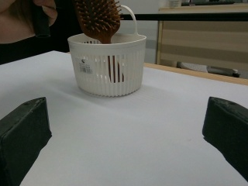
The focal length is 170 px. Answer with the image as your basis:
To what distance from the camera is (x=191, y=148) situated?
211 mm

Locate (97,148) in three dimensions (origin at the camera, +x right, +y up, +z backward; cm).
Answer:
(-3.4, -7.0, -20.9)

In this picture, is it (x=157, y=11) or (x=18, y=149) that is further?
(x=157, y=11)

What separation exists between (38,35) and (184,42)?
1.309 metres

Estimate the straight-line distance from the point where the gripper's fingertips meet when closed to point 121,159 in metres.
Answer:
0.107

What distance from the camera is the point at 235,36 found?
1183 mm

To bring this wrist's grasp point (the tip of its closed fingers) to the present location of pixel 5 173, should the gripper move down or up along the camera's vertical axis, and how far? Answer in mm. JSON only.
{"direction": "down", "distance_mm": 21}

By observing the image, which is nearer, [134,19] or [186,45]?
[134,19]

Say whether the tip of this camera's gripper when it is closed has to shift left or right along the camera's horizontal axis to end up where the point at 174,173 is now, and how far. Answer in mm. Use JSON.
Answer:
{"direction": "right", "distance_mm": 52}

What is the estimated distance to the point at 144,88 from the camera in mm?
358

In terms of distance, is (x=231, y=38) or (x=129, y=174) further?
(x=231, y=38)

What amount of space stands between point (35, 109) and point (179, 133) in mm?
203

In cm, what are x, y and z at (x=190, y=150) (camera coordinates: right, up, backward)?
(7.9, -6.9, -20.9)

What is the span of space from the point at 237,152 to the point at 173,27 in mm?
1445

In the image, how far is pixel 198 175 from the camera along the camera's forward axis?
0.178 m

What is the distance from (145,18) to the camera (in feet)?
3.774

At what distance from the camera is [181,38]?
4.510ft

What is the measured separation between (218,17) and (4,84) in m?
1.046

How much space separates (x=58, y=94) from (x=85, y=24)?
0.150 m

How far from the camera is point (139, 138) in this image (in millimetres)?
225

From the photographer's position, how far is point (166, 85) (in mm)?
372

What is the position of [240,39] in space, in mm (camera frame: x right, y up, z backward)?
(772, 353, -1176)

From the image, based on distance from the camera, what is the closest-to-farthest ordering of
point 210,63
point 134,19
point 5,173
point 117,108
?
point 5,173
point 117,108
point 134,19
point 210,63

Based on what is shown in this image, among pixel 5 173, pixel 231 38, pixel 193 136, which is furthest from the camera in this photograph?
pixel 231 38

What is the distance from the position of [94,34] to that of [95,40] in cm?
6.4

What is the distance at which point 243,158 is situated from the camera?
0.073 metres

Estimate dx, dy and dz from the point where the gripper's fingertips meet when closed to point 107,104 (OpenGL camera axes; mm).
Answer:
(-31, -12, -190)
